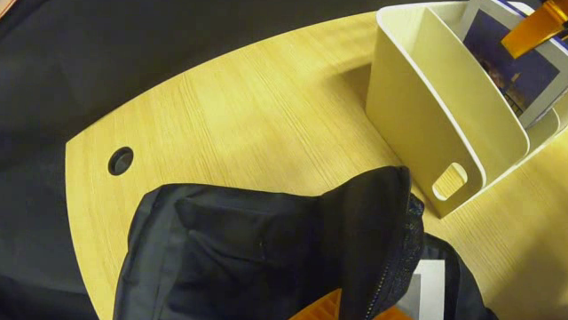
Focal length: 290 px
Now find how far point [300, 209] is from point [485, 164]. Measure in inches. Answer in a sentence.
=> Point [485, 164] and point [300, 209] sit about 9.6 in from each other.
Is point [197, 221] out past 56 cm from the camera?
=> nope
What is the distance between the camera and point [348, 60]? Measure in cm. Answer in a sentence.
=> In this image, the depth of point [348, 60] is roughly 47.5 cm.
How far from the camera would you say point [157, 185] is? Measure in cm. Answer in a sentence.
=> Point [157, 185] sits 41.1 cm from the camera.
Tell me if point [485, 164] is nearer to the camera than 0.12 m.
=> nope
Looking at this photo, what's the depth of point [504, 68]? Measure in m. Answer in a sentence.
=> Point [504, 68] lies at roughly 0.234 m from the camera.
